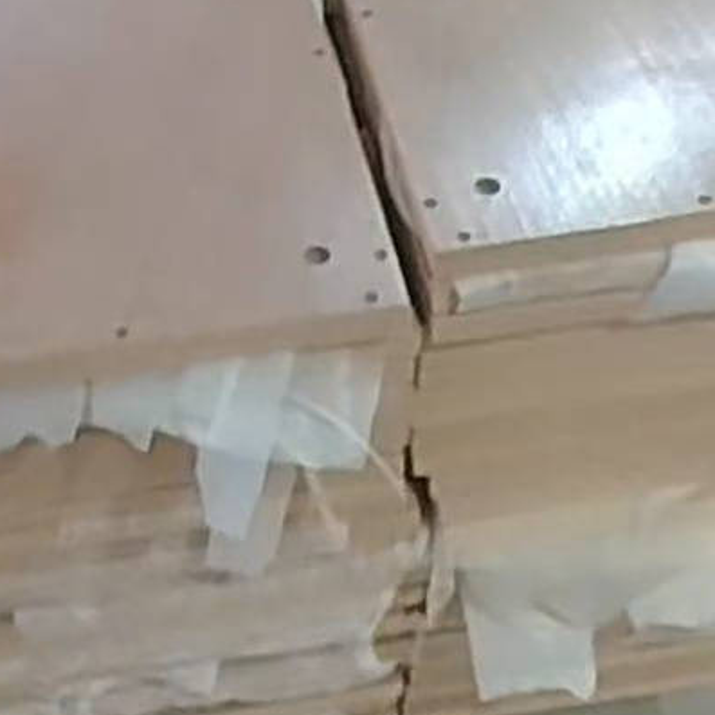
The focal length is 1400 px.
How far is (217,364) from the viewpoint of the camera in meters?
0.97

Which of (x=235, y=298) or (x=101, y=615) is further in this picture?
(x=101, y=615)

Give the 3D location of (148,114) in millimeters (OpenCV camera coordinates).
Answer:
(-175, -204, 1155)

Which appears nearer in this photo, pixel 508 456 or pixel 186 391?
pixel 186 391

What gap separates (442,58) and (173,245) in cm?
31.0

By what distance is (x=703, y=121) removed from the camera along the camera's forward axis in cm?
108.8

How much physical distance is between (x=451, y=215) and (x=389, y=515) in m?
0.32

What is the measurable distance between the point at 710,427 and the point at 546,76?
0.33 meters

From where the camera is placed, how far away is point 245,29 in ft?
4.03

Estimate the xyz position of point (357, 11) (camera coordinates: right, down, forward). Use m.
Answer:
(0.000, -0.313, 1.249)

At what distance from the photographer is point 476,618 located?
4.167ft

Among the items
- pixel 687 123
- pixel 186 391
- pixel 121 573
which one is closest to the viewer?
pixel 186 391

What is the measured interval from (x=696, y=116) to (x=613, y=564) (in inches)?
16.08

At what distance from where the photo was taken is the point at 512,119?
1.10 m

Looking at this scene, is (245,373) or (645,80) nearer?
(245,373)

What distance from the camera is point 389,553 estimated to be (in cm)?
125.4

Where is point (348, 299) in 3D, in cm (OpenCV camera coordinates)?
(-0.7, -4.1, 98.2)

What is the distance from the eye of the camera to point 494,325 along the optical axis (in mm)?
1042

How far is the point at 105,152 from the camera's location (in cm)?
112.2

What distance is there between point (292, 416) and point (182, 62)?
14.69 inches

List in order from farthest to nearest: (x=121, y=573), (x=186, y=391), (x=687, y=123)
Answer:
(x=121, y=573)
(x=687, y=123)
(x=186, y=391)

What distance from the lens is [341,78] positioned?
1185 millimetres

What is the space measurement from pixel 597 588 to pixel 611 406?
0.17 m
